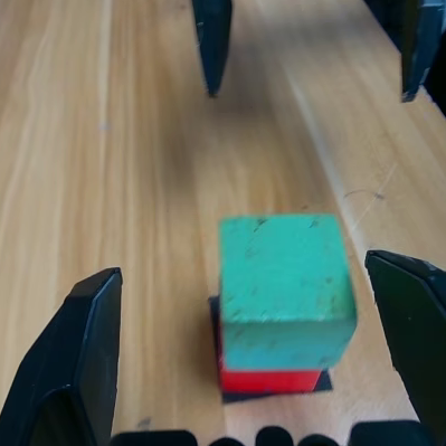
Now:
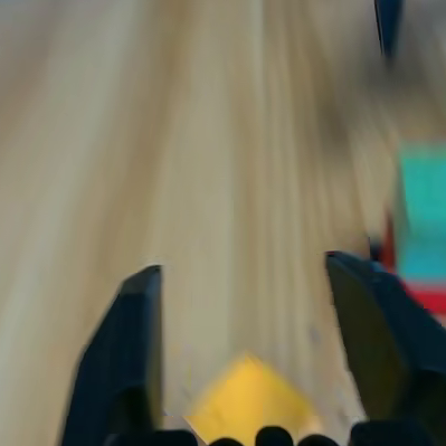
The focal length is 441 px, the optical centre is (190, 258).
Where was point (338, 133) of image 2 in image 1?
[182, 169]
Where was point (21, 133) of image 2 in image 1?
out of view
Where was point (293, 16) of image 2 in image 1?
[140, 28]
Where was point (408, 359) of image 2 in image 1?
on the gripper
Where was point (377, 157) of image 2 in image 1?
[222, 199]
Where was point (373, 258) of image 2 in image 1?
[216, 324]
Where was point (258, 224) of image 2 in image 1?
hidden
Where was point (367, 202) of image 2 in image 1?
[210, 254]
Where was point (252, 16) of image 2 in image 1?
[95, 23]
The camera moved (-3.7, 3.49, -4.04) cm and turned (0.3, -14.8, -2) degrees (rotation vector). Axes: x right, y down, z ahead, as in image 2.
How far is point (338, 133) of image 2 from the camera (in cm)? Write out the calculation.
Match in image 1: (182, 169)
Lens distortion: small
With the camera's turn undone = (182, 169) rotated by (-0.3, 14.8, 2) degrees = (301, 171)
Shift in y = 171 − 133 = 38 px
Pixels from centre = 171 − 258 = -87 px
Depth = (focal length × move down − pixels from centre × move ahead) / shift = (441 × 3.49 − (-87) × (-4.04)) / 38 = (1539.09 − 351.48) / 38 = 1187.61 / 38 = 31.3 cm
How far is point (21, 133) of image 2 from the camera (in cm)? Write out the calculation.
Match in image 1: out of view, so can't triangulate
Depth ≈ 41.8 cm
